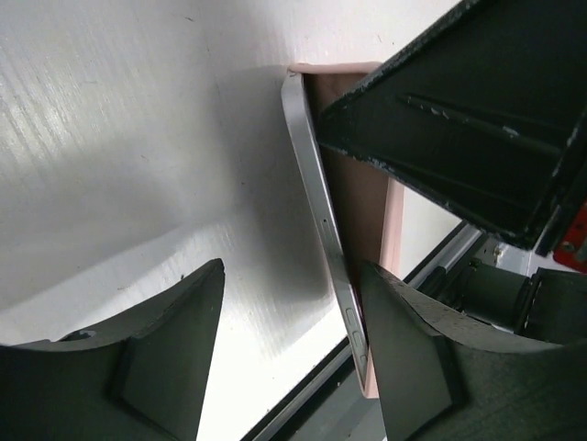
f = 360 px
From where the picture was taken, the spot at (185, 321) is about 10.0 cm away.
The Euclidean distance from the spot at (43, 118) to the spot at (308, 268) measures 15.5 cm.
The spot at (395, 164) appears at a camera distance of 11.1 cm.
The distance of the spot at (185, 321) from the spot at (540, 328) is about 34.9 cm.
The depth at the spot at (219, 113) is 15.4 cm.
Checking the spot at (437, 237) against the spot at (308, 268), the one with less depth is the spot at (308, 268).
The Euclidean distance from the spot at (219, 113) to the spot at (395, 164) measures 8.2 cm.
